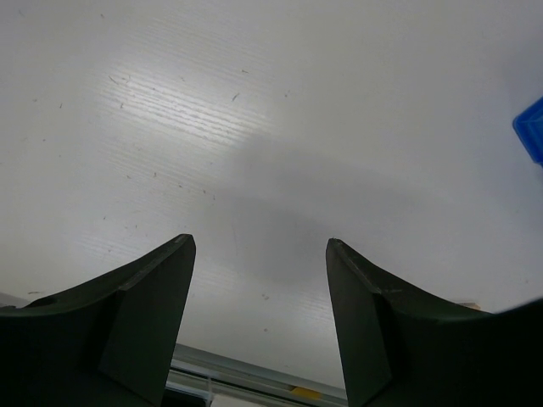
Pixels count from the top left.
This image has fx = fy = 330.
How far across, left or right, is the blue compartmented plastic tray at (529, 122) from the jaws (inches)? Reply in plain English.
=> Best guess: 10.2 in right.
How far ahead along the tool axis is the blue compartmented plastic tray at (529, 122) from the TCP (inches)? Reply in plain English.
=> Still 7.6 in.
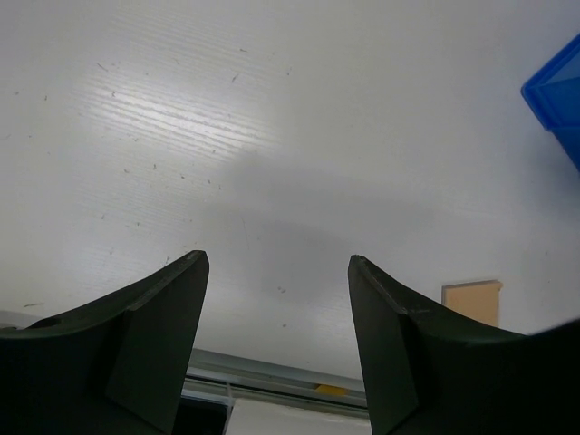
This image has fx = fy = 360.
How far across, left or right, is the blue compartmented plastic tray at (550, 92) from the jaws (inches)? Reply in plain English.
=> Best guess: 9.9 in right.
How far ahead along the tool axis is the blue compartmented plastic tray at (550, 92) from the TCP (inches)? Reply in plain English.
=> Still 9.0 in.
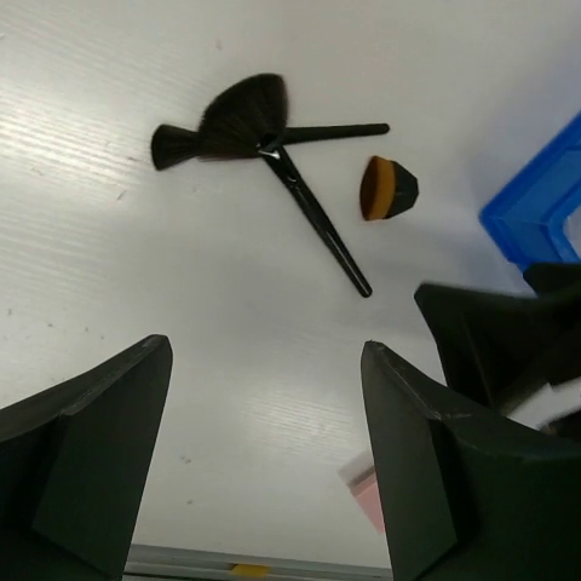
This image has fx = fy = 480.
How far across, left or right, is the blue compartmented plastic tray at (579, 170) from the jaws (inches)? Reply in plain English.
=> Best guess: 8.6 in right.
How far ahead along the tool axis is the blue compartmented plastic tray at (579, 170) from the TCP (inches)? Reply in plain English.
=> Still 8.1 in.
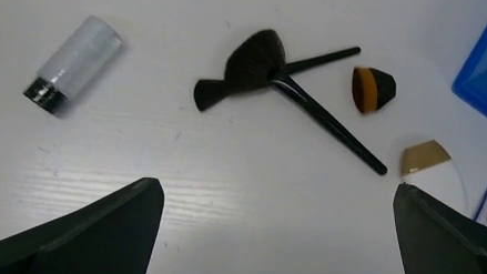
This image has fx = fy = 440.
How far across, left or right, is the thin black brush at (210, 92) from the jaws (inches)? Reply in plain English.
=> Best guess: 2.9 in left.
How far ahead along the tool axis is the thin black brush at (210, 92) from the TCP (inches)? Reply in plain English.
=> Still 8.3 in.
